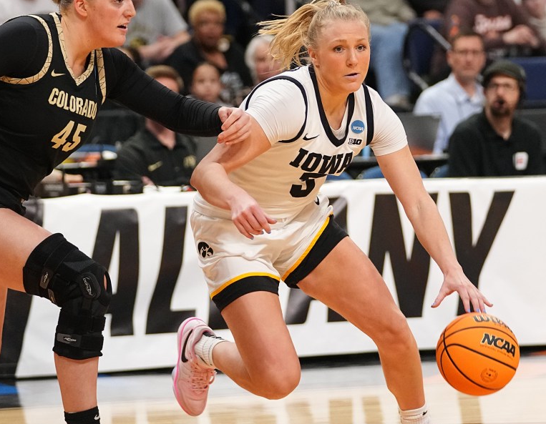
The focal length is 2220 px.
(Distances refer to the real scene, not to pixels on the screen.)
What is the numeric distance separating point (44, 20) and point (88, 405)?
4.34ft

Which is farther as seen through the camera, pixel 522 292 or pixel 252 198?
pixel 522 292

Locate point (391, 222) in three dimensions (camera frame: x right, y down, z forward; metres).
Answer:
(0.71, 0.06, 13.38)

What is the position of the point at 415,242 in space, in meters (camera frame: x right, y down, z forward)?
(0.86, 0.19, 13.42)

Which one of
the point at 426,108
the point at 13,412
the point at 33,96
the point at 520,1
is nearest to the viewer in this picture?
the point at 33,96

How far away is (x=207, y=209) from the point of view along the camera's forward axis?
8.35 metres

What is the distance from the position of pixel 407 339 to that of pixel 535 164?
26.0ft

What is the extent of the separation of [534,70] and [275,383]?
44.4ft

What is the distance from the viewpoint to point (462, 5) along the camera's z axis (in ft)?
71.4

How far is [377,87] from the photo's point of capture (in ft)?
70.0

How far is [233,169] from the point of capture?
26.0 ft

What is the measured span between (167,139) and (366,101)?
748 centimetres

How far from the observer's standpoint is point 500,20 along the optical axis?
21946 millimetres

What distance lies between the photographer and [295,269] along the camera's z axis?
27.2 ft

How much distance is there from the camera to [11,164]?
7648mm

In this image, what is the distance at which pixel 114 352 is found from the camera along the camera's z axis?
42.9 feet

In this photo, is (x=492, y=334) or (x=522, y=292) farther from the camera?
(x=522, y=292)

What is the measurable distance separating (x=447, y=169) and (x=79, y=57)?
831 cm

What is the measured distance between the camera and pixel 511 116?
15845mm

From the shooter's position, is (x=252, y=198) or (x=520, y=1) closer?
(x=252, y=198)

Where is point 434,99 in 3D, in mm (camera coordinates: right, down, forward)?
(1318, -916, 18147)

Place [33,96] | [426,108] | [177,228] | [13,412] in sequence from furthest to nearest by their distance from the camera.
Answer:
[426,108] > [177,228] > [13,412] > [33,96]

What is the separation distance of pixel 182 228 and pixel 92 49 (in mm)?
5375
